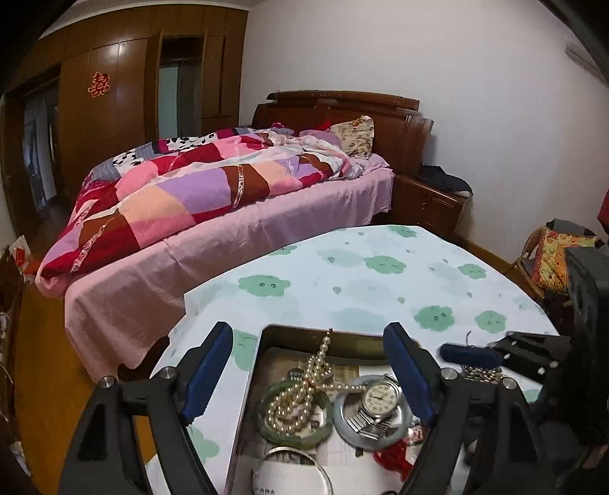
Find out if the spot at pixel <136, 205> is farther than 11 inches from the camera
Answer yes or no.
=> Yes
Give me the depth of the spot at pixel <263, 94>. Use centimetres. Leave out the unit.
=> 245.2
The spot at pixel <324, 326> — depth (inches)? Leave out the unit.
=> 10.1
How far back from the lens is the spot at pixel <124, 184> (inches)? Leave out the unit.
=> 27.6
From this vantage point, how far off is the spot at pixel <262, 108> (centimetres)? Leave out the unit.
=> 233.1
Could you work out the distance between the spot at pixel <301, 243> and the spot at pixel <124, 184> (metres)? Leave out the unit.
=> 0.851
